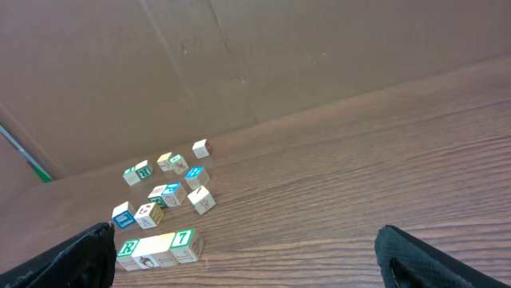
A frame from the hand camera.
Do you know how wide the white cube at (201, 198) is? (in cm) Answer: Best guess: 3.0 centimeters.
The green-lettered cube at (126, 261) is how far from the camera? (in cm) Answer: The depth is 35.5 centimeters.
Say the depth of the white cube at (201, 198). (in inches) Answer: The depth is 16.0 inches.
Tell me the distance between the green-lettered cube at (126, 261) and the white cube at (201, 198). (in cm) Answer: Close to 13.1 centimeters.
